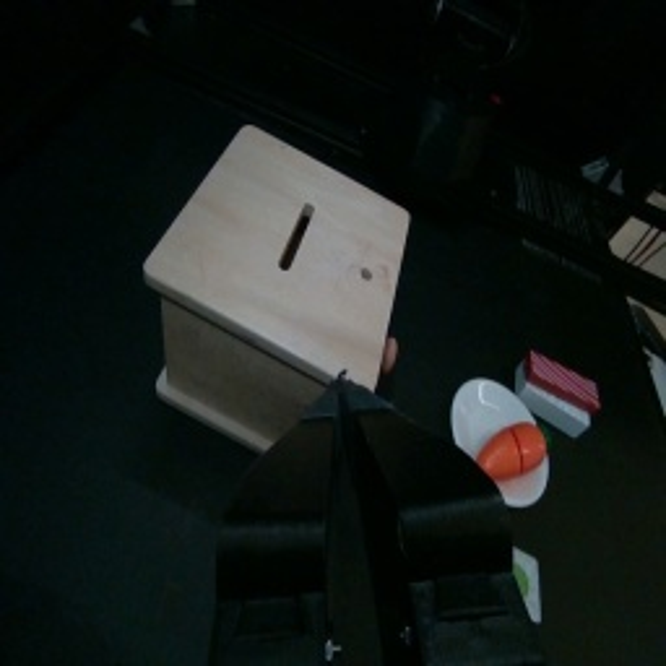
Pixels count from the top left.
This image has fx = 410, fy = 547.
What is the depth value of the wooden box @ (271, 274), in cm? about 26.0 centimeters
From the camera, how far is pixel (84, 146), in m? about 0.419 meters
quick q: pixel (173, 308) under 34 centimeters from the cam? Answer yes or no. yes
